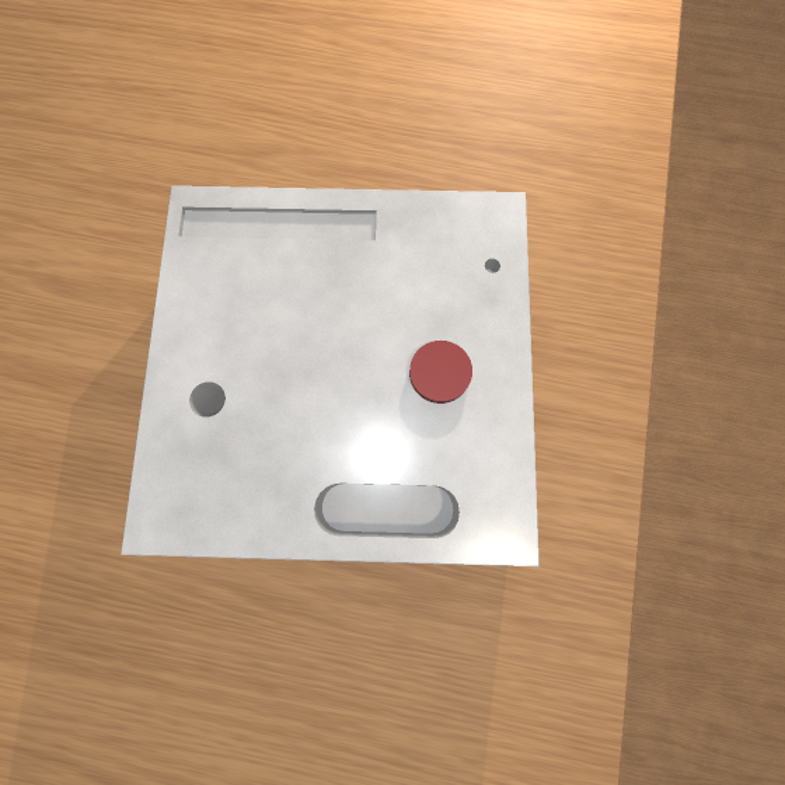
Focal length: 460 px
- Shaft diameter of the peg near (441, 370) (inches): 1.3
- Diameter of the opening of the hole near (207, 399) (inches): 0.8
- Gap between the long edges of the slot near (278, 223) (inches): 0.8
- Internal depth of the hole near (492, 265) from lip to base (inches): 0.5
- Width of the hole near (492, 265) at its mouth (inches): 0.4
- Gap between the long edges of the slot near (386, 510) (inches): 1.1
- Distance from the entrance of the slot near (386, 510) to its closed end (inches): 1.1
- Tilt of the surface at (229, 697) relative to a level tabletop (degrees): 0
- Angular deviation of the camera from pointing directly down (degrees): 12
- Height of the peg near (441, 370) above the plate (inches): 0.3
